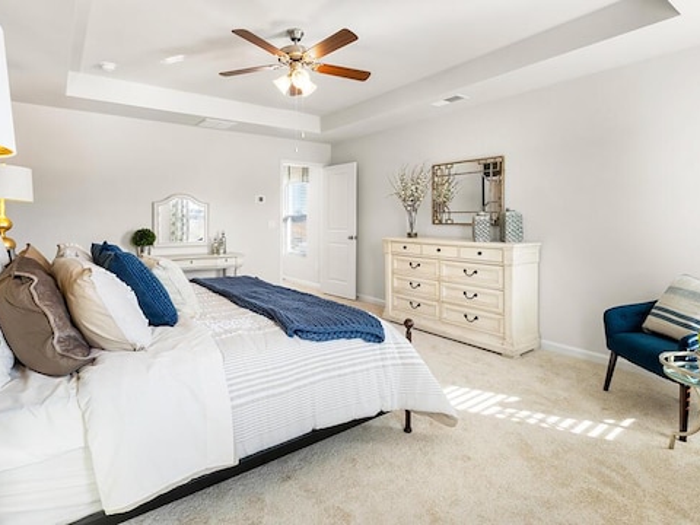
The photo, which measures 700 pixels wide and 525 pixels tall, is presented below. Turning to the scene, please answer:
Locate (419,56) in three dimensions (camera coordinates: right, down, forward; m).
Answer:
(0.60, -1.81, 3.80)

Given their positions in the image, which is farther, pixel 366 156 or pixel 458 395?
pixel 366 156

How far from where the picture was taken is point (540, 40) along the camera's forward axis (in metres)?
3.38

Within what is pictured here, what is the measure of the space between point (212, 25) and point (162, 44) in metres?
0.58

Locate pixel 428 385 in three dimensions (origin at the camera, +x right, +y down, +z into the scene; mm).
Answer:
(397, 632, 2223)

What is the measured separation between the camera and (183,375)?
159 centimetres

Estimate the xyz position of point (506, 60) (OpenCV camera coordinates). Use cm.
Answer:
(130, -168, 362)

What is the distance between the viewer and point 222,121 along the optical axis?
5.04 metres

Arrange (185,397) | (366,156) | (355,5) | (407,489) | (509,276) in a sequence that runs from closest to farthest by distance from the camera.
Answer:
(185,397) → (407,489) → (355,5) → (509,276) → (366,156)

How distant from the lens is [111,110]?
451 cm

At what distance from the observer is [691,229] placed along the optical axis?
317 cm

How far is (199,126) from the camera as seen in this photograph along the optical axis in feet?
17.3

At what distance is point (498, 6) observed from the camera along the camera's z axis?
9.67 ft

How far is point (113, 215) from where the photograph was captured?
4.85 meters

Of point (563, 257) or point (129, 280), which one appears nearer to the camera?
point (129, 280)

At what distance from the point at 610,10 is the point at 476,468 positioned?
3038mm

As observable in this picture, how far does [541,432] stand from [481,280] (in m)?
1.78

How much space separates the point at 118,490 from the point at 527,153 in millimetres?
4096

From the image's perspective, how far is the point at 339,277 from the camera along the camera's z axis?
657cm

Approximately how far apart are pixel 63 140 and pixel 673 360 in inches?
217

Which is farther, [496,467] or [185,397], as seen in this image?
[496,467]

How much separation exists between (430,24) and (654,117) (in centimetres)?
183

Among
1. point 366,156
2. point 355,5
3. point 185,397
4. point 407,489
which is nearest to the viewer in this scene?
point 185,397
